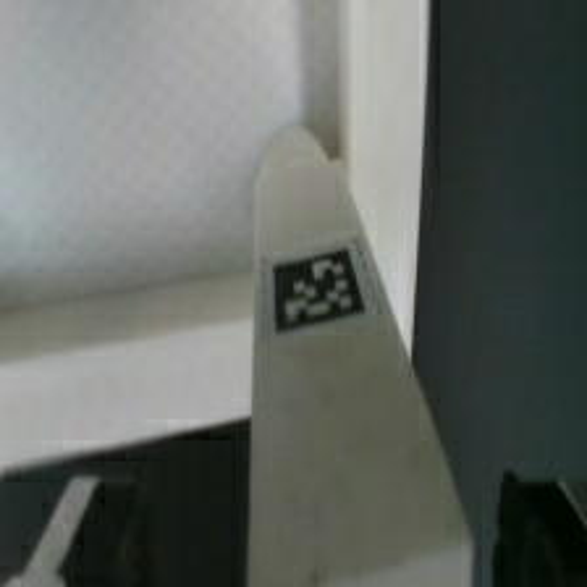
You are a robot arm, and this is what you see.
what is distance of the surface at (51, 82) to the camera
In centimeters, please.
approximately 15.9 centimeters
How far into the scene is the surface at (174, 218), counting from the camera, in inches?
approximately 7.0 inches
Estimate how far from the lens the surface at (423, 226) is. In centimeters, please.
approximately 19.7 centimeters
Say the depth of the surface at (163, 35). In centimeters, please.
approximately 16.0 centimeters
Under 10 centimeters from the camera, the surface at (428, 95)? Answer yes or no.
no
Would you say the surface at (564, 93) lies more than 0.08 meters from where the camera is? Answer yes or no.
yes
